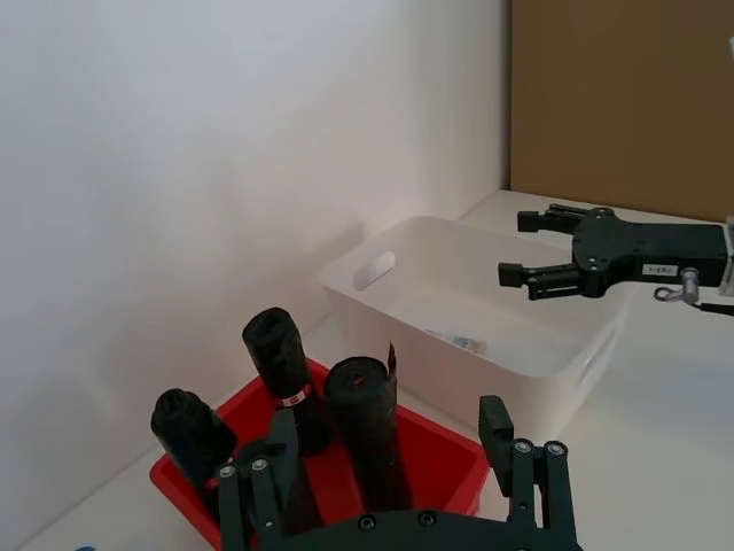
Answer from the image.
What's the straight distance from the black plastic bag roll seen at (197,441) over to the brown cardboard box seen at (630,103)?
Close to 77.2 centimeters.
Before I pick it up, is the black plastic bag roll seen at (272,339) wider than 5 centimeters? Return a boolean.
false
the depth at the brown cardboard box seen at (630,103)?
The depth is 71.6 centimeters.
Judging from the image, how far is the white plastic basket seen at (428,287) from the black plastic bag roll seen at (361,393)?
37.0 centimeters
